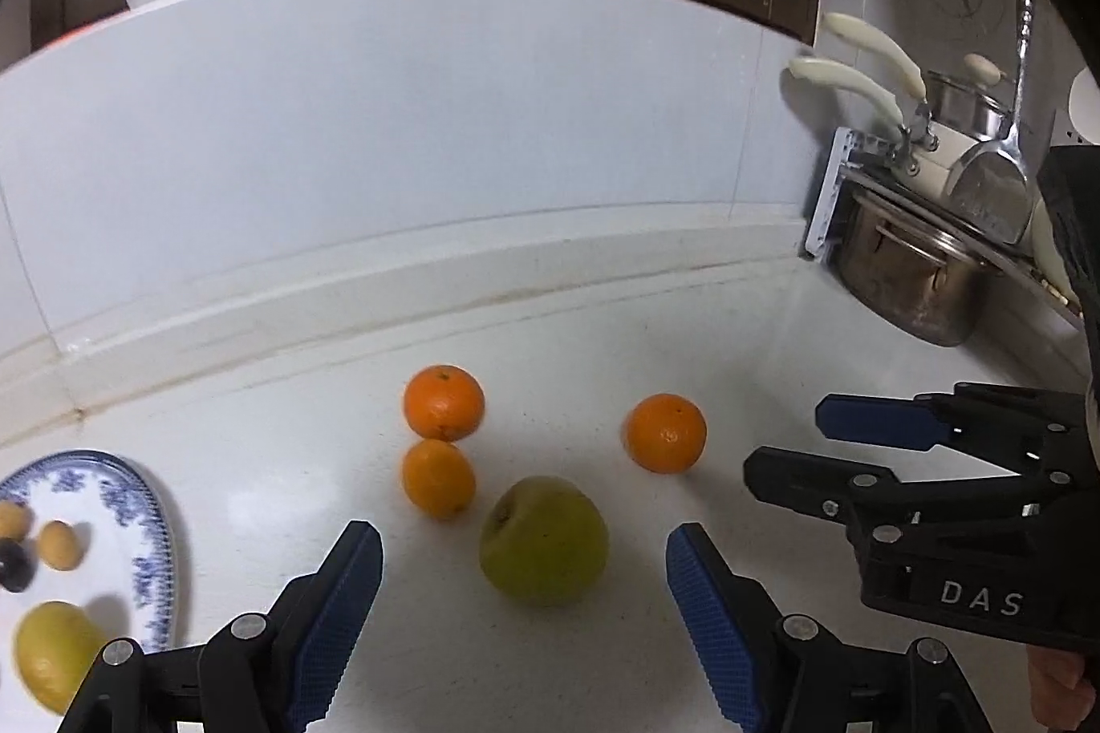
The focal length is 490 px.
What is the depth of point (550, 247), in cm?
35.4
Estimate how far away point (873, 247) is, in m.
0.39
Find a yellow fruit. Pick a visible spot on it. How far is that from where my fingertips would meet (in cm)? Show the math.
Where the fingertips would meet: at (522, 530), depth ≈ 13.1 cm
Yellow fruit: at (545, 539), depth ≈ 16.4 cm
Forward = object depth − fingertip depth = 16.4 − 13.1 = 3.3 cm
Right of the fingertips ≈ 0.8 cm
Down from the fingertips ≈ 1.2 cm
Total distance = √(forward² + right² + down²) = √(3.3² + 0.8² + 1.2²) = 3.6 cm
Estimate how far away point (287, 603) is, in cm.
8.1
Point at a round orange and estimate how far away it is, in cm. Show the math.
Position in the image: (665, 431)
Opposite edges: (623, 433), (706, 433)
Size in the image = 706 − 623 = 83 px
Actual size ≈ 4.1 cm
Distance from the camera = focal length × actual size ÷ size in the image = 490 × 4.1 ÷ 83 = 24.2 cm
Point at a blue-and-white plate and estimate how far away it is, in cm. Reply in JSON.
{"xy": [121, 583], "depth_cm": 16.1}
